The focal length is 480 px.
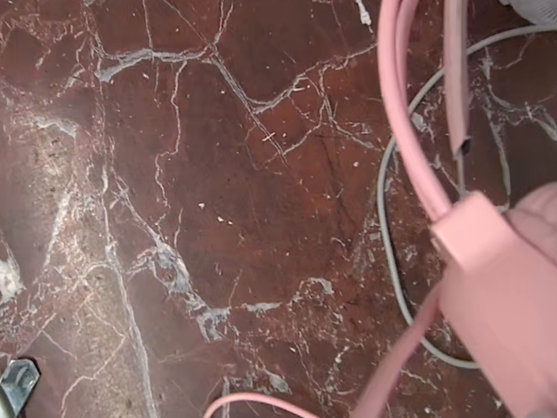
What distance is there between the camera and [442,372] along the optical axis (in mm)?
318

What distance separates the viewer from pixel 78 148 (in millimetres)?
310

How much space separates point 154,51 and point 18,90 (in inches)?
3.84

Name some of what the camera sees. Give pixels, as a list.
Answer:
- pink cable (293, 410)

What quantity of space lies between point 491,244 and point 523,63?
0.739 ft

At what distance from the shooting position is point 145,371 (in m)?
0.309

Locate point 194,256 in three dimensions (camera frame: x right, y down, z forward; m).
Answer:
(-0.057, 0.028, 0.312)

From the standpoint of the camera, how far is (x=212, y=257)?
0.313 m

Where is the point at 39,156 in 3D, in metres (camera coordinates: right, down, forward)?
(-0.163, -0.033, 0.309)

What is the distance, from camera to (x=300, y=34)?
319 millimetres

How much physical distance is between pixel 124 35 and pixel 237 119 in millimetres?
96

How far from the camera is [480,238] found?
0.148 meters

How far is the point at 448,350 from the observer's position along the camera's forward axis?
0.319 meters

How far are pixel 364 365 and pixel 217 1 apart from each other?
0.242 meters

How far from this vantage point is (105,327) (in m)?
0.309
